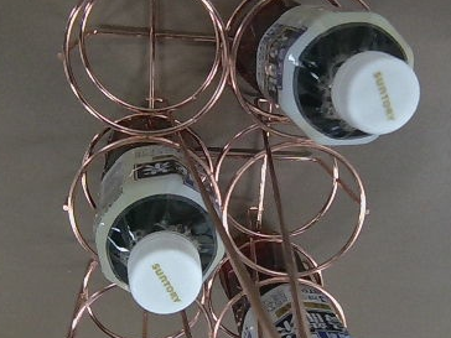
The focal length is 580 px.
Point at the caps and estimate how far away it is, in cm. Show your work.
Position in the image: (374, 92)
Endpoints: (336, 73), (414, 112)
Size in the image = sqrt((414 - 336)**2 + (112 - 73)**2) = 87 px
Actual size ~ 3.7 cm
Depth = focal length * actual size / size in the image = 580 * 3.7 / 87 = 24.7 cm
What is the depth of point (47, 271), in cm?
47.0
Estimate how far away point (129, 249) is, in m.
0.272
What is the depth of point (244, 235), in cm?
46.5
